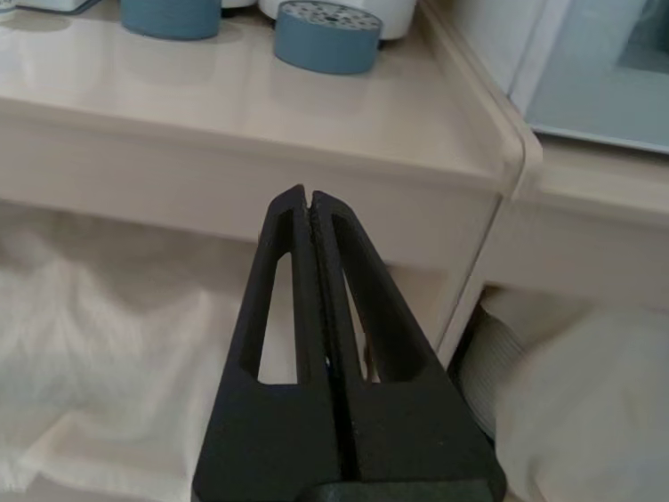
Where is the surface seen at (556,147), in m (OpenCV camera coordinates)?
(0.203, -0.097, 0.562)

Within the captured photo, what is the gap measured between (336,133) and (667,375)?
0.531 m

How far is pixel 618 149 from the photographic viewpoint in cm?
58.7

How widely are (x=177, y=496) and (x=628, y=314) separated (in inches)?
22.84

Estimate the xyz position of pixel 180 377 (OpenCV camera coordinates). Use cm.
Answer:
(-19.6, 15.9, 71.6)

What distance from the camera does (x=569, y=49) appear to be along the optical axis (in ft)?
1.672

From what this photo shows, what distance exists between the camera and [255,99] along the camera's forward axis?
1.721 ft

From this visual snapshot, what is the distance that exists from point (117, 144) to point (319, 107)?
18.8 cm

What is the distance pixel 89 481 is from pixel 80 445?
0.046 m

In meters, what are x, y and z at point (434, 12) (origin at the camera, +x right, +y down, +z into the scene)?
(0.139, -0.340, 0.833)

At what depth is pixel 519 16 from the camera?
564 mm

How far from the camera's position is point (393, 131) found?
52.1cm

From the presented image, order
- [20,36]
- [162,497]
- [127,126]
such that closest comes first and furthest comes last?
[127,126]
[20,36]
[162,497]

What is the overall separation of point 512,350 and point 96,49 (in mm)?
613

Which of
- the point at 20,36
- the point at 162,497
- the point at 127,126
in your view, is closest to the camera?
the point at 127,126

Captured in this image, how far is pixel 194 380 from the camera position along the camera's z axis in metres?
0.715

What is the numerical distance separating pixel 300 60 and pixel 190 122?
0.205 meters

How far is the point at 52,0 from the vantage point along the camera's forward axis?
0.621m

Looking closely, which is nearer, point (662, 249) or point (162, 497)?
point (662, 249)

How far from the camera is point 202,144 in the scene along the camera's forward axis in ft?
1.503

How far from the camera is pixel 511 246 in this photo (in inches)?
20.63

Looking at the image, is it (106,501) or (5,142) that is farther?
(106,501)

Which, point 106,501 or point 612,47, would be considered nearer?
point 612,47
